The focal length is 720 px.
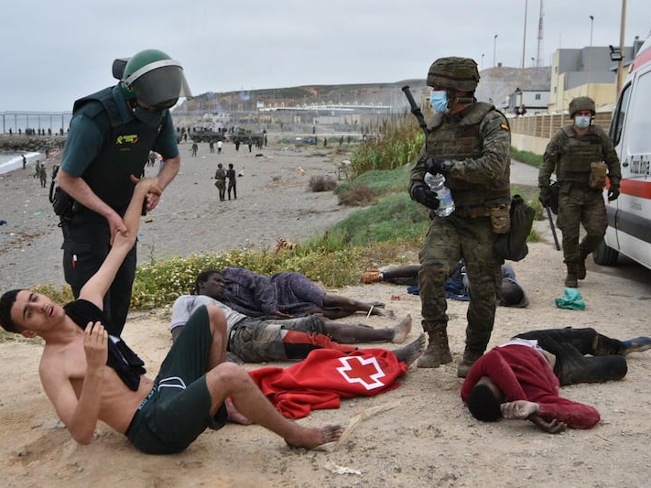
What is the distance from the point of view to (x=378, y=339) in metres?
5.77

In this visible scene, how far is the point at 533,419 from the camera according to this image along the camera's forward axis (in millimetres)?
3870

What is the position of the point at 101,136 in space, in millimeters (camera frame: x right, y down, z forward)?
(-1256, -600, 4022)

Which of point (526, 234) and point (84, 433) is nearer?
point (84, 433)

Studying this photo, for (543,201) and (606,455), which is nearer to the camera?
(606,455)

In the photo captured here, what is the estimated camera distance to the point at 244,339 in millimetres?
5474

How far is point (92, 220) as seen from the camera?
428 cm

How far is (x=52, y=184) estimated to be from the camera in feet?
14.3

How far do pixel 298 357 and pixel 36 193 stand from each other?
29.8 meters

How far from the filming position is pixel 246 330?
5.50m

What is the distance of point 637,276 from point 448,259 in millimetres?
5078

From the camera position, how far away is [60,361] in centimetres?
340

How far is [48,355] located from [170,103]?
1557 mm

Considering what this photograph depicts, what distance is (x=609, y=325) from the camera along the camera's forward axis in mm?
6552

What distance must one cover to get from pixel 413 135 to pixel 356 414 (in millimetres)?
17760

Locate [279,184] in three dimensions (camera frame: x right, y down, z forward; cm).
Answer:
(-199, -258, 3125)

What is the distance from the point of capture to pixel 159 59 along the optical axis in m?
3.95

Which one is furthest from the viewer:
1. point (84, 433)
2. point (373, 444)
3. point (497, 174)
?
point (497, 174)

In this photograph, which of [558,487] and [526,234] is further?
[526,234]

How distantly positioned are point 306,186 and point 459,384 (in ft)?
80.9

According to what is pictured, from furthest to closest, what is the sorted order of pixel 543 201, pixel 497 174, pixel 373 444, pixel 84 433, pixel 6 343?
1. pixel 543 201
2. pixel 6 343
3. pixel 497 174
4. pixel 373 444
5. pixel 84 433

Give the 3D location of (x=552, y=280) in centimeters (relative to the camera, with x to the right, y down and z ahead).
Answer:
(271, 44, 862)

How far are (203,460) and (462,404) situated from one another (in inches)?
65.0
